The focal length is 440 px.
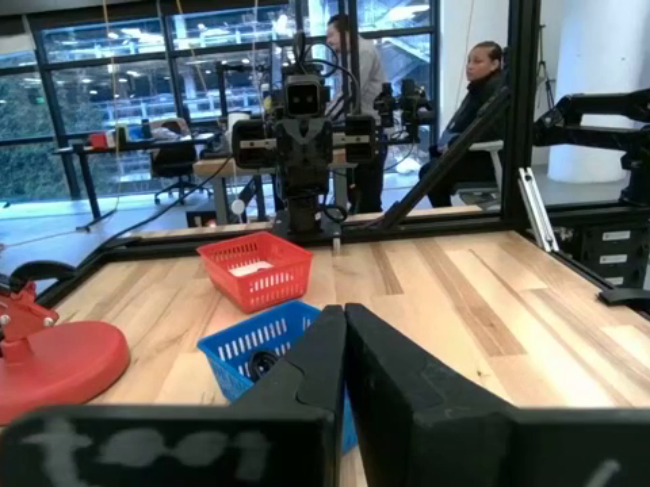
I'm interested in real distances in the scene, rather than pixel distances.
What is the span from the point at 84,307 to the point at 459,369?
0.49 metres

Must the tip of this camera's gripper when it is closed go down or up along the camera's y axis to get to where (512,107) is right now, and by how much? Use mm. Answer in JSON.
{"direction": "up", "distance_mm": 243}

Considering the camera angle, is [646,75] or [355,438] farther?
[646,75]

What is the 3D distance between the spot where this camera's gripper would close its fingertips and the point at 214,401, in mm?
320

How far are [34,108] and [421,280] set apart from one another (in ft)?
14.07

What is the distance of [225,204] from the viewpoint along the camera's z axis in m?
2.00

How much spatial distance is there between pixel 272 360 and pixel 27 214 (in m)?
4.35

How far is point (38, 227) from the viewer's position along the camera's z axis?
11.437 ft

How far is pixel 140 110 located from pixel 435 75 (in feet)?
8.41

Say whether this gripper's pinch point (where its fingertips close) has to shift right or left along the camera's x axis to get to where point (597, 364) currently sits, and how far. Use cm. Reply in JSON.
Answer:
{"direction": "right", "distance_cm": 24.3}

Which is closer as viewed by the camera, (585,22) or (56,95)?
(585,22)

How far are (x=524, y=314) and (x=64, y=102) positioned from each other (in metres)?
4.30

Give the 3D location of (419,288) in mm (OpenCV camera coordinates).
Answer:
(123, 60, 581)

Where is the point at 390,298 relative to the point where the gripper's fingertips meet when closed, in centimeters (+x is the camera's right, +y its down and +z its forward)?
(7.7, 4.9, 45.0)

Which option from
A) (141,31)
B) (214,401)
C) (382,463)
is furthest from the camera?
(141,31)

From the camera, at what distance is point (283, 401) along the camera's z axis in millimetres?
60

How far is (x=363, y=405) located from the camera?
0.09m

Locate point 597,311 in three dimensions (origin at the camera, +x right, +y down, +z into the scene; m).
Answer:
(0.303, 0.076, 0.496)

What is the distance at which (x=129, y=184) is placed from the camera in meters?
3.85

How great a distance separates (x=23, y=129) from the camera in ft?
12.30

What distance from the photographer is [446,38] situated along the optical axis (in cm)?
347.6

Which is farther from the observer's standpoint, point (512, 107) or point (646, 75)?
point (646, 75)

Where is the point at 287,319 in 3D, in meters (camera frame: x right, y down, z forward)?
(-0.037, 0.076, 0.434)

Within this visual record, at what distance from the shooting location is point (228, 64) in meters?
3.70

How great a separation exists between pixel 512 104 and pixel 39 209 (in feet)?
14.12

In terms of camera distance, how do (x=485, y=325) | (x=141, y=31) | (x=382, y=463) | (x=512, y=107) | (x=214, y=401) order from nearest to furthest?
(x=382, y=463) → (x=214, y=401) → (x=485, y=325) → (x=512, y=107) → (x=141, y=31)

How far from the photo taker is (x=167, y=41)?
143.67 inches
